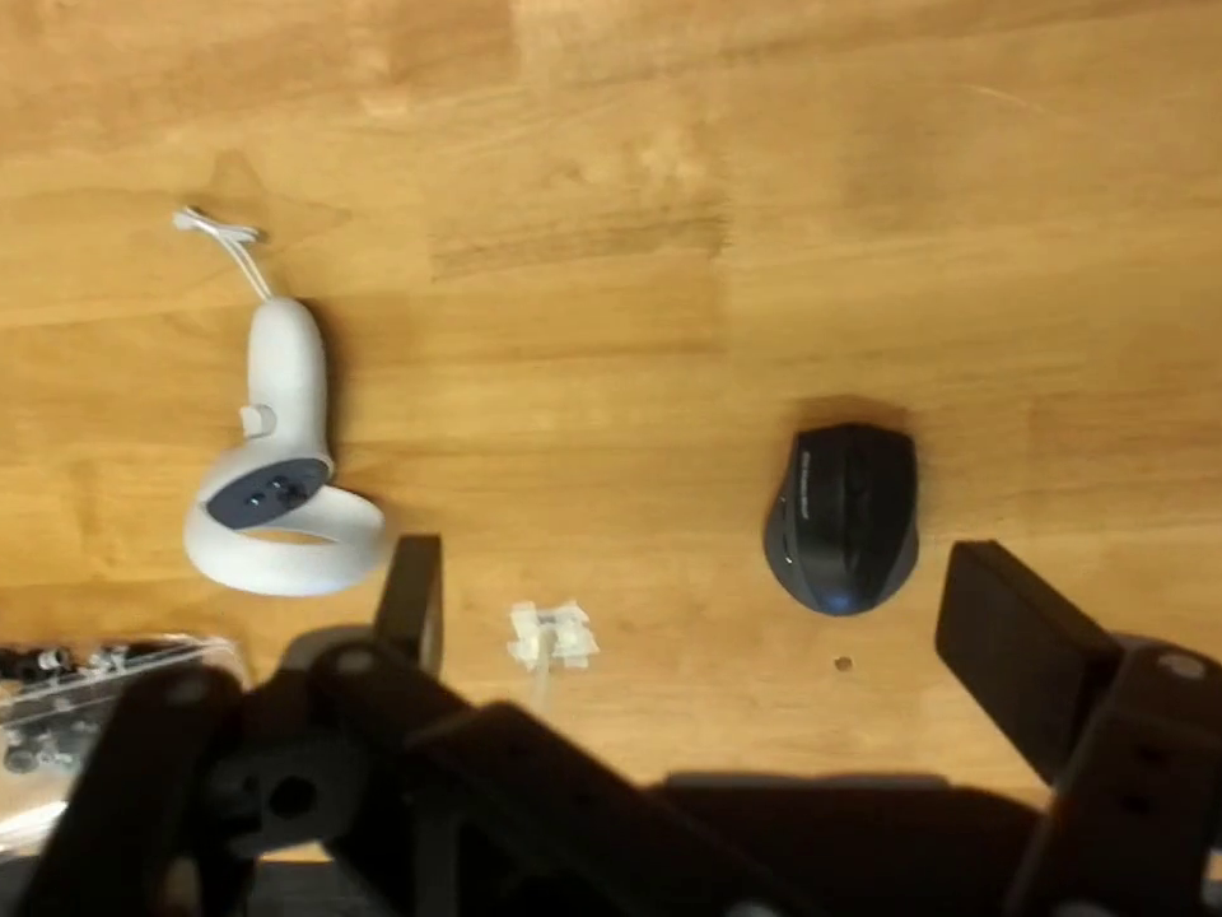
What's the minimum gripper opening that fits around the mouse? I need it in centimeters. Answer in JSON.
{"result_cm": 6.6}
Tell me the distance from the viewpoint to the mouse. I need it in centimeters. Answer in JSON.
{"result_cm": 43.2}
